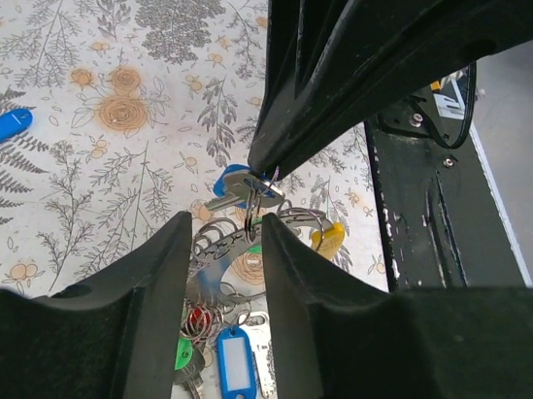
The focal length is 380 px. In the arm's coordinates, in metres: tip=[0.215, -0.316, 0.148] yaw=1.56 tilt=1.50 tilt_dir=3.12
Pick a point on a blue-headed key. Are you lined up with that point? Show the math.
Blue-headed key: pixel (228, 182)
Where the gripper would land if it went straight down: (212, 249)
Gap right in the image ≈ 0.002 m
Gap up in the image ≈ 0.017 m
Image right, in the arm's axes = (cos(yaw), sin(yaw)) = (cos(1.56), sin(1.56)) = (0.011, 1.000)
Image up, in the arm's axes = (-sin(yaw), cos(yaw)) = (-1.000, 0.011)
Move = gap right × image right + gap up × image up = 0.002 × (0.011, 1.000) + 0.017 × (-1.000, 0.011) = (-0.017, 0.002) m
Goal = tip + move = (0.215, -0.316) + (-0.017, 0.002) = (0.198, -0.314) m
Distance to move = √((-0.017)² + 0.002²) = 0.017 m
Lined up (within 0.02 m)? 0.017 < 0.02, so yes
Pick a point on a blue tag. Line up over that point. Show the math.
Blue tag: pixel (236, 366)
Where the gripper would land if it went straight down: (212, 249)
Gap right in the image ≈ 0.032 m
Gap up in the image ≈ -0.033 m
Image right, in the arm's axes = (cos(yaw), sin(yaw)) = (cos(1.56), sin(1.56)) = (0.011, 1.000)
Image up, in the arm's axes = (-sin(yaw), cos(yaw)) = (-1.000, 0.011)
Move = gap right × image right + gap up × image up = 0.032 × (0.011, 1.000) + (-0.033) × (-1.000, 0.011) = (0.033, 0.032) m
Goal = tip + move = (0.215, -0.316) + (0.033, 0.032) = (0.248, -0.284) m
Distance to move = √(0.033² + 0.032²) = 0.046 m
Already lined up (within 0.02 m)? 0.046 ≥ 0.02, so no
